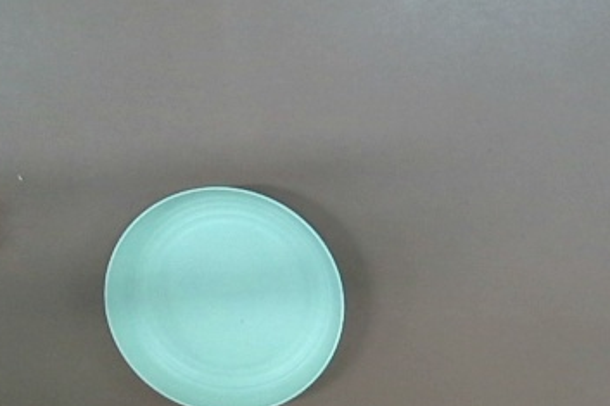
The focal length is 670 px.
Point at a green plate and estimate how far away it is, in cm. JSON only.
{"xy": [225, 303], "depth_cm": 64.1}
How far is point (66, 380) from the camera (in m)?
0.673
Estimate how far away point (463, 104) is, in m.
0.602
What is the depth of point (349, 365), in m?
0.660
